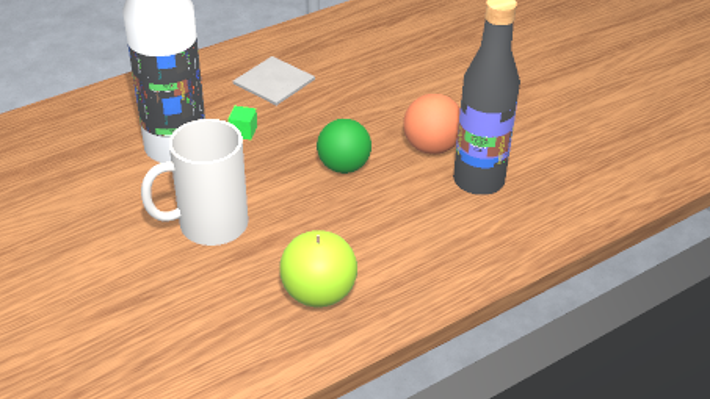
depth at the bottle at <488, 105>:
1.050 m.
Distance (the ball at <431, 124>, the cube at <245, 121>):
0.224 m.
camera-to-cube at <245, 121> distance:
1.185 m.
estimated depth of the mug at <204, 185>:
1.008 m.
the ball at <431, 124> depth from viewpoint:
1.137 m.
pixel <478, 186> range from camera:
1.125 m.
